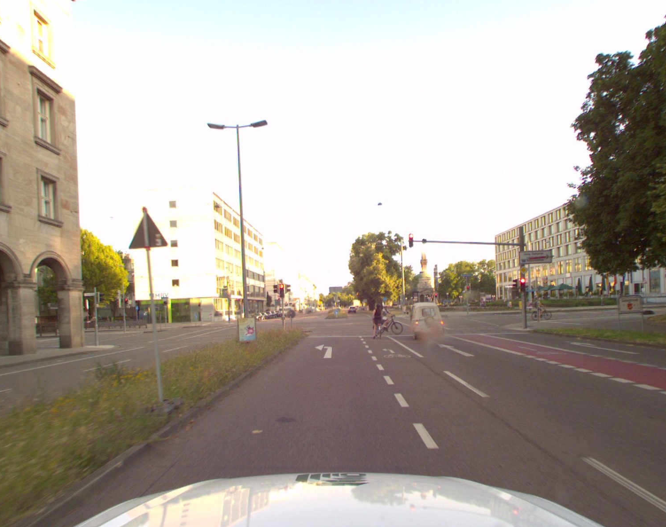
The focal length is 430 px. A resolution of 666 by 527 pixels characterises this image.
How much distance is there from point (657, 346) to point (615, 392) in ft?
31.3

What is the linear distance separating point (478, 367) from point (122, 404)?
8.06m

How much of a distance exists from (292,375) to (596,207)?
18.2 metres

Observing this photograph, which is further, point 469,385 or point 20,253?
point 20,253

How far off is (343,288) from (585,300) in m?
39.9

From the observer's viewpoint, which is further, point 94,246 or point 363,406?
point 94,246

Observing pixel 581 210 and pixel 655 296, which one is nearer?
pixel 581 210

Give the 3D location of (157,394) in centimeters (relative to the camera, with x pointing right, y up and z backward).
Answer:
(-264, -193, -621)

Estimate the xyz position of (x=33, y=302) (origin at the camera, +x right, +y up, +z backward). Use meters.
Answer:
(-14.48, -1.88, -20.39)

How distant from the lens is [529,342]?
56.0 ft

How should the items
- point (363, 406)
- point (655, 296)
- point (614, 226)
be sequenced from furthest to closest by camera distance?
point (655, 296), point (614, 226), point (363, 406)

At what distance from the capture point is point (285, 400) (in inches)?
273

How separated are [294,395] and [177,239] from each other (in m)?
71.2

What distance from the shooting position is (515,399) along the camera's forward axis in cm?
686

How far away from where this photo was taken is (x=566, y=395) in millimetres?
7086

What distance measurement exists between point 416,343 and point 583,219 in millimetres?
12641

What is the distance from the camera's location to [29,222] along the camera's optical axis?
68.2 ft

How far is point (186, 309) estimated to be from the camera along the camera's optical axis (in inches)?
2675

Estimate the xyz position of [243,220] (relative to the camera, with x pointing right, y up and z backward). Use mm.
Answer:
(-3502, 1587, -16853)

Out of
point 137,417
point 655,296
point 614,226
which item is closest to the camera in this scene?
point 137,417

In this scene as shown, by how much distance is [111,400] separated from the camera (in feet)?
18.4

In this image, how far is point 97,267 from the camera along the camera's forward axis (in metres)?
66.2

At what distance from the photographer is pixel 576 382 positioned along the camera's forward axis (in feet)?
27.3
